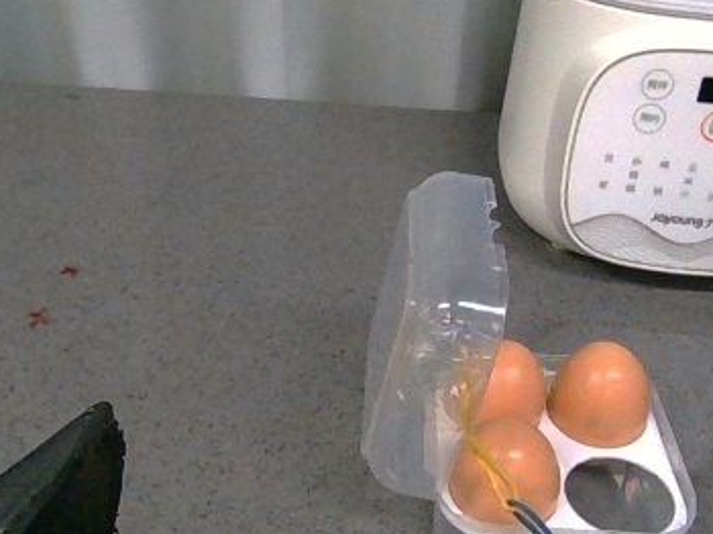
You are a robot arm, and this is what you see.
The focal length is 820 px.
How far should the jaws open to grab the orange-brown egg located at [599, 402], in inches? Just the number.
1.6
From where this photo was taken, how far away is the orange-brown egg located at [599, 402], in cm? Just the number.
32.6
